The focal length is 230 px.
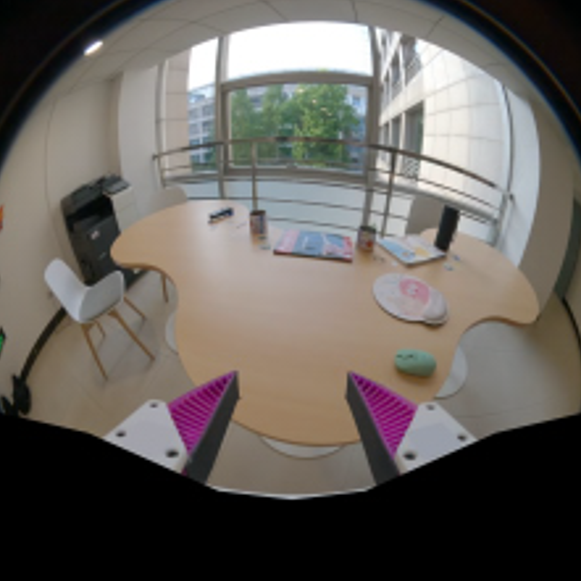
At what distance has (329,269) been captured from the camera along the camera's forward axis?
73.5 cm

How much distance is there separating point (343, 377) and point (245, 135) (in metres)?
2.352

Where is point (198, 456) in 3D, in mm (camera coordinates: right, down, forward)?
(-39, 69, 71)

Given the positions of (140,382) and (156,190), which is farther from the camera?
(156,190)

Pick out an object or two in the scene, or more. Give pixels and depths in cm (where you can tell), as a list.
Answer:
- cup (258,227): 91.5 cm
- large wooden table (261,314): 57.6 cm
- white chair (90,301)
- flat blue-grey mat (319,245): 84.6 cm
- black printer (93,222)

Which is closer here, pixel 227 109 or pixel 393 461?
pixel 393 461

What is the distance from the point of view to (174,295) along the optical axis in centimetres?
184.3

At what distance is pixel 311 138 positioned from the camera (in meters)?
1.758

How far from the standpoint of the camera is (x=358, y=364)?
17.92 inches

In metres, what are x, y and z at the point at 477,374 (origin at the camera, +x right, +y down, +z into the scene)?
(1.371, 0.618, 1.164)

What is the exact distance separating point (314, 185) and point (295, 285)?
169.6 centimetres

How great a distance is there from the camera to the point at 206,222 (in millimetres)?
1086

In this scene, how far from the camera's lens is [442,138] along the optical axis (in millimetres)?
1521

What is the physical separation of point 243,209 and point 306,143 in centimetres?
116.5

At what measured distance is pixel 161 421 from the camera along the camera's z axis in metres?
0.079

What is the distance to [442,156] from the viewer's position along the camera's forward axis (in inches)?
64.18

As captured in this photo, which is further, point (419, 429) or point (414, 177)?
point (414, 177)

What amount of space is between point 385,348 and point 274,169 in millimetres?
2096
